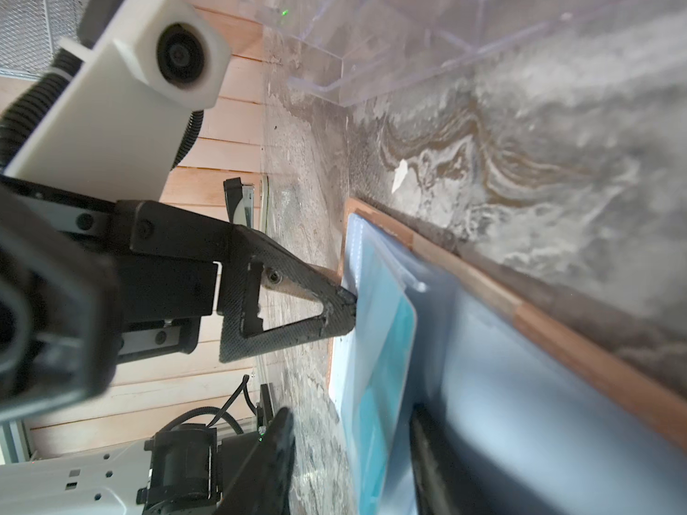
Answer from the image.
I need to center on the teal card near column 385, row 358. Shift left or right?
right
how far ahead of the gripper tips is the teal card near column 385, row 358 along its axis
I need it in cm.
1.2
